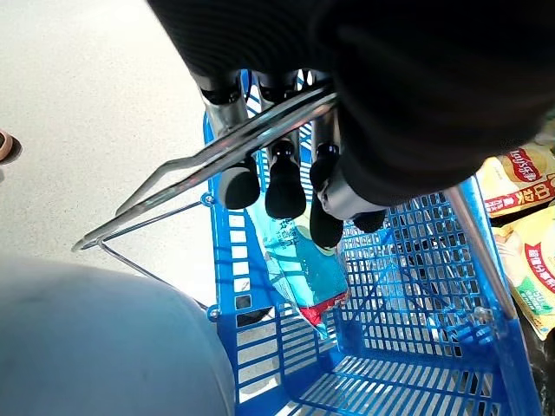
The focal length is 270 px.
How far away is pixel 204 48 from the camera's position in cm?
6.8

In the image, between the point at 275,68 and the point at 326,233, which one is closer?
the point at 275,68

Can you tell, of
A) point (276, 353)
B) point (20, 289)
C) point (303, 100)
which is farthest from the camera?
point (276, 353)

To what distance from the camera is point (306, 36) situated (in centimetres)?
6.0

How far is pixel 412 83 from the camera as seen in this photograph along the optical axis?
0.167 feet

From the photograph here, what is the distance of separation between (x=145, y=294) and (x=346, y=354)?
35.8 centimetres

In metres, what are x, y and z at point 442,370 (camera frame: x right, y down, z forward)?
(0.203, 0.188, 0.347)

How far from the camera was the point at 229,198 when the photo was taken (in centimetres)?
11.6

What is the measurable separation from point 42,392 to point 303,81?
0.215m

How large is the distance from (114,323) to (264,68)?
0.501ft

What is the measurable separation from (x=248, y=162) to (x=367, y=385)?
1.170 feet

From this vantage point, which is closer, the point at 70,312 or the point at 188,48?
the point at 188,48

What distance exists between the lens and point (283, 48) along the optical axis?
65mm

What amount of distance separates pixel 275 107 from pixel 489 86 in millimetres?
59

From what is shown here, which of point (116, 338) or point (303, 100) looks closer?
point (303, 100)

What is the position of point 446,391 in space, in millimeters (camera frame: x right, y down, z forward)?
(186, 193, 311)

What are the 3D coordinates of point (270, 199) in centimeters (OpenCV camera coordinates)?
(-0.6, -1.1, 12.8)

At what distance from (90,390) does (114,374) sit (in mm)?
12

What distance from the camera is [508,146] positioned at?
5.9 cm

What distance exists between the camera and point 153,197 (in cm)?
11.5

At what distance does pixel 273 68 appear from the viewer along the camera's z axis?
0.073m

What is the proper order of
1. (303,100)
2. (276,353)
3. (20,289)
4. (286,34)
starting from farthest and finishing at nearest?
(276,353)
(20,289)
(303,100)
(286,34)

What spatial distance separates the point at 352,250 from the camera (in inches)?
18.64
